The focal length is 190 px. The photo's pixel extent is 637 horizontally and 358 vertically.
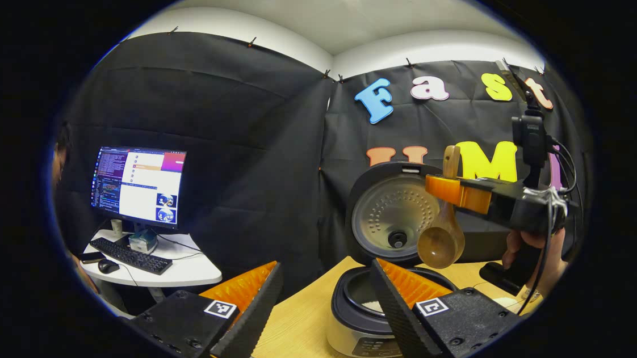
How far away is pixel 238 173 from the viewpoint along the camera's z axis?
0.820 meters

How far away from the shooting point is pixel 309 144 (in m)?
1.049

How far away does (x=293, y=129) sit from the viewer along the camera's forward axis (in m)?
0.989

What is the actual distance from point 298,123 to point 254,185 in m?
0.480

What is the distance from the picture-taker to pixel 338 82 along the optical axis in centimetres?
122.0

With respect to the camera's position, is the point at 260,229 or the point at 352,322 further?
the point at 260,229

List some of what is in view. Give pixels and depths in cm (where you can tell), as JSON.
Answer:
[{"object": "white side desk", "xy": [186, 269], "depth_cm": 36.2}, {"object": "rice cooker", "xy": [364, 316], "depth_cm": 15.3}, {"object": "wooden spoon", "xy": [442, 243]}]

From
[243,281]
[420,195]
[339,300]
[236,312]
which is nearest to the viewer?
[236,312]

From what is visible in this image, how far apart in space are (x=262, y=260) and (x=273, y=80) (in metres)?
1.127

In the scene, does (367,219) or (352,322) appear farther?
(367,219)

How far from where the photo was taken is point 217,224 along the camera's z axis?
2.427 ft

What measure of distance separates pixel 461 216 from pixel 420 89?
2.653ft

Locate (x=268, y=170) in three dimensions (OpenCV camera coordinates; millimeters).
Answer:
(-258, -51, 901)

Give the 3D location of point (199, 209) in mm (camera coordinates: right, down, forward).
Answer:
(-550, 147, 688)

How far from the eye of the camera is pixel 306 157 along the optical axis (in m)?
1.034

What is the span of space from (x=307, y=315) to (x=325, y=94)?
1353mm

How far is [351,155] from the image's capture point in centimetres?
102.4

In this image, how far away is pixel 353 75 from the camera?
121.6 cm
